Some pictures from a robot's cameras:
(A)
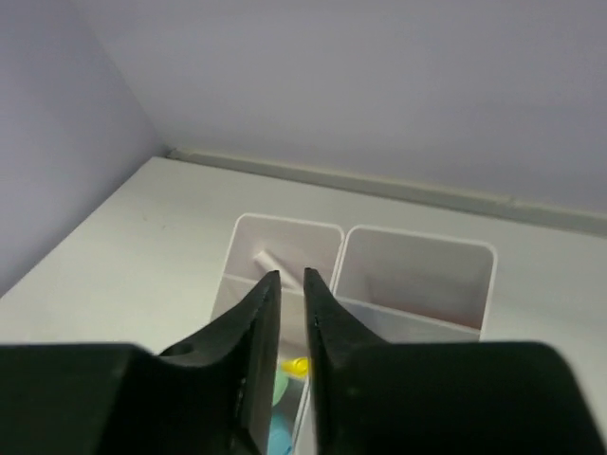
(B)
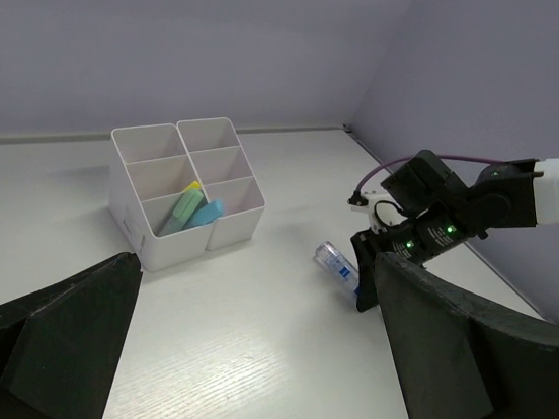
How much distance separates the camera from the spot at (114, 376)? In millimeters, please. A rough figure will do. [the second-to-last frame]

Its depth is about 32mm.

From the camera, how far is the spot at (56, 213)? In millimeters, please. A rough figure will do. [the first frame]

614mm, roughly.

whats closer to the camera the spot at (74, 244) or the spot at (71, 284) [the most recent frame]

the spot at (71, 284)

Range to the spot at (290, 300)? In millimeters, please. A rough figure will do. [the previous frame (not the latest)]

The spot at (290, 300) sits about 278mm away.

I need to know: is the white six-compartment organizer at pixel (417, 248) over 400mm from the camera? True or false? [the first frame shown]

False

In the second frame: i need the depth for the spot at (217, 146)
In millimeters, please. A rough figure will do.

That's 655mm.

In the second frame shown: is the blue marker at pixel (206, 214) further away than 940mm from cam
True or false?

False

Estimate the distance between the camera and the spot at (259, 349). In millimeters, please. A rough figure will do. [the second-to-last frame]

Roughly 88mm from the viewpoint.

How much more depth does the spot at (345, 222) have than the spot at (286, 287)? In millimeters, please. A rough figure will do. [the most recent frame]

The spot at (345, 222) sits 172mm further back.

